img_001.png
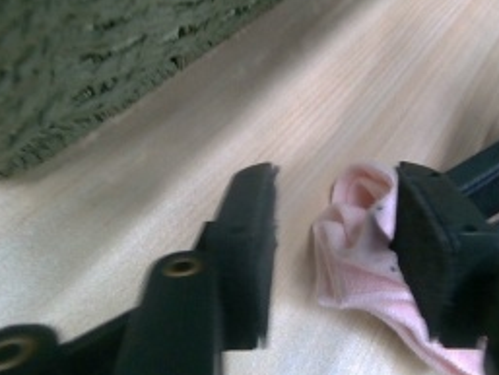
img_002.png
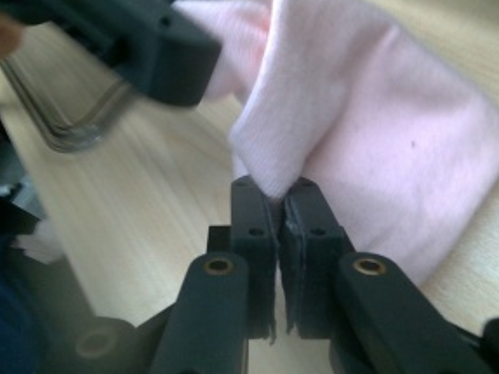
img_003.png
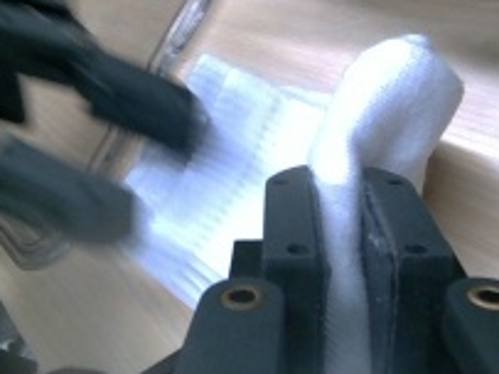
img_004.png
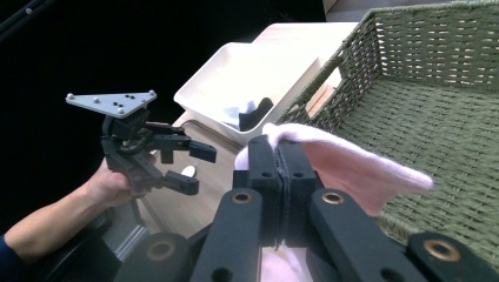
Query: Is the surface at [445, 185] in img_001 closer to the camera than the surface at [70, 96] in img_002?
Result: Yes
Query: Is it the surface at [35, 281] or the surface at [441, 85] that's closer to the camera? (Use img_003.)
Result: The surface at [441, 85]
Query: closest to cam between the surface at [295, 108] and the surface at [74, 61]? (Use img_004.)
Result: The surface at [295, 108]
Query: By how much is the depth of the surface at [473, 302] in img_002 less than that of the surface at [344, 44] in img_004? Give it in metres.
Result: 0.23m
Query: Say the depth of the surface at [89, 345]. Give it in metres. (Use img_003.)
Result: 0.22m
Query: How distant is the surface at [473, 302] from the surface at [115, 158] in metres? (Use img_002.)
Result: 0.15m
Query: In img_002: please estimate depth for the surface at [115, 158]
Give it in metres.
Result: 0.18m
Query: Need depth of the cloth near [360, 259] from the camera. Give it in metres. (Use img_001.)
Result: 0.11m
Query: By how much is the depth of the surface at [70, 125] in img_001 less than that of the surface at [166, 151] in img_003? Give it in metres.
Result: 0.07m
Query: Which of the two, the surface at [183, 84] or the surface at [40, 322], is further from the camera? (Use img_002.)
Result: The surface at [40, 322]
